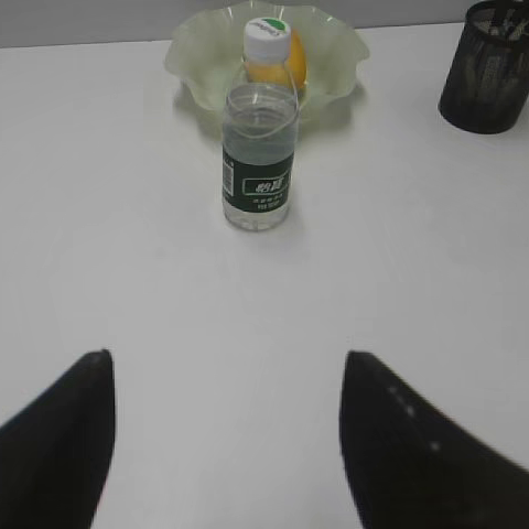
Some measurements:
What move in the gripper's own frame would carry the fingertips to the bottle? Report lengths in centimetres. A rough figure will do.
=> 3 centimetres right; 2 centimetres up; 30 centimetres forward
